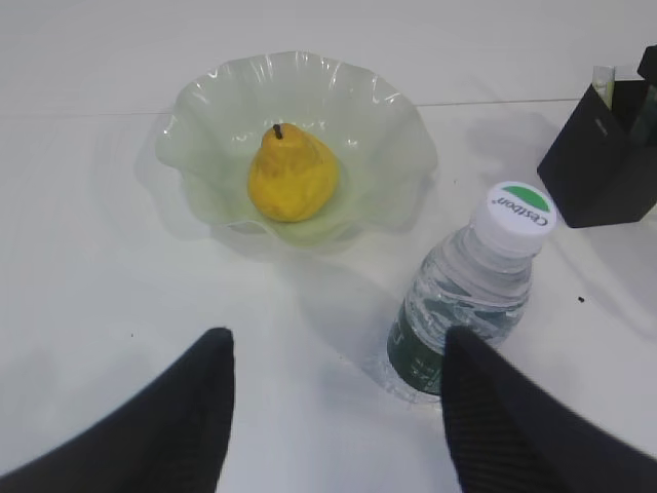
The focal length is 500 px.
Operator: Which horizontal direction in the image must a gripper holding the bottle seen at (473, 281) go to deliver it to the yellow pear seen at (295, 172), left or right?
Robot: left
Operator: Assuming they are the same real size, which would fill more of this camera's frame, the yellow pear seen at (295, 172) or the bottle seen at (473, 281)?
Robot: the bottle
Operator: If the yellow pear seen at (295, 172) were nudged slightly to the right from the camera's view, would the yellow pear seen at (295, 172) and the bottle seen at (473, 281) end up further apart or closer together?
Robot: closer together
Operator: Sorting objects by depth in ascending order, with depth measured from the camera, which comes first, the yellow pear seen at (295, 172) or the bottle seen at (473, 281)?
Robot: the bottle
